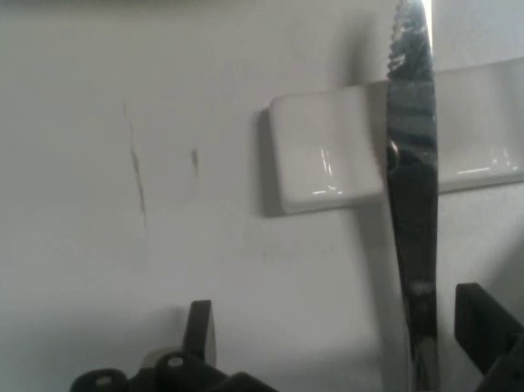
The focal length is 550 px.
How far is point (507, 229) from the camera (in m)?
0.21
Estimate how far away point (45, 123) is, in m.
0.22
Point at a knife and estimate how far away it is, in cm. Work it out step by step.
Location: (412, 127)
Edges: (389, 195), (437, 195)
Size in pixels = 437 - 389 = 48 px
Actual size ≈ 1.6 cm
Depth = focal length * actual size / size in pixels = 550 * 1.6 / 48 = 18.3 cm
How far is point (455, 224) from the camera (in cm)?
20.8
